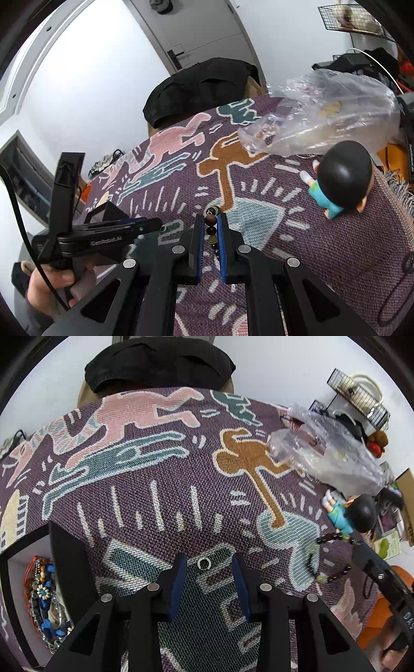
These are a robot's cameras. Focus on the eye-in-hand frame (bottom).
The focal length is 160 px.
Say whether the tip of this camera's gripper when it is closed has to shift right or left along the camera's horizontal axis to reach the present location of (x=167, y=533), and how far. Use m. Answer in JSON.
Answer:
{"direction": "left", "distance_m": 0.040}

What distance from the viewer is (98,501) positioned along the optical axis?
14.8 centimetres

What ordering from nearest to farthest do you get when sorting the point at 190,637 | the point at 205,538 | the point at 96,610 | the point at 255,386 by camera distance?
the point at 96,610 → the point at 190,637 → the point at 205,538 → the point at 255,386

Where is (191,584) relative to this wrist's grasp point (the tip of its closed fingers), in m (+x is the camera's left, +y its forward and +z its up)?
(0.015, 0.005, -0.028)

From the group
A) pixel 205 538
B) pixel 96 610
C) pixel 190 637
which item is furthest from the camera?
pixel 205 538

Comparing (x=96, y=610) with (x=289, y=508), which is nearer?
(x=96, y=610)

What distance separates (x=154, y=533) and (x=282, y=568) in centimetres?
14.4

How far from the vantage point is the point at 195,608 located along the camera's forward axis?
4.99 inches

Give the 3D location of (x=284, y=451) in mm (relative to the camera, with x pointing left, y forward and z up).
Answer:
(-116, 211, 99)

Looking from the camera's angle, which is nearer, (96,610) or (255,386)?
(96,610)

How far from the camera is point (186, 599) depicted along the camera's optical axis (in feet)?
0.421

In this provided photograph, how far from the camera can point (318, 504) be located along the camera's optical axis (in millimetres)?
225

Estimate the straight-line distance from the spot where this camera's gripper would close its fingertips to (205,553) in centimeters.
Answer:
2.1

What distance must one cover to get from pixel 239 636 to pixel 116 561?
0.139 m

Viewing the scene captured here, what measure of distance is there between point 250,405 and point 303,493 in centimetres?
24.9

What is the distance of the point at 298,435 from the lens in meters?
0.241

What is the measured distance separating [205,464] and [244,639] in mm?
209

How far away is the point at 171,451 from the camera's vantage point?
7.82 inches

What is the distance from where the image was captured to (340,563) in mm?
179

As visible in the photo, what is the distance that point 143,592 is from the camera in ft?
0.237

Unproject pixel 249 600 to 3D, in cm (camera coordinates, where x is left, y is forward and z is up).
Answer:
(-2.1, 7.0, -4.2)

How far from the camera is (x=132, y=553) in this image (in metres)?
0.135

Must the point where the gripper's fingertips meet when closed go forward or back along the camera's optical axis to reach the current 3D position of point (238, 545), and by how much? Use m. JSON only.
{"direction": "forward", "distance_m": 0.032}

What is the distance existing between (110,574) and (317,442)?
374mm

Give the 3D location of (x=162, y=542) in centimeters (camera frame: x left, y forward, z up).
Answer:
(4.4, 14.7, -2.6)

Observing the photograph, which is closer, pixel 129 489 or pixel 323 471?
pixel 129 489

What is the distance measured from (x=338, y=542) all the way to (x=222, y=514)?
211 mm
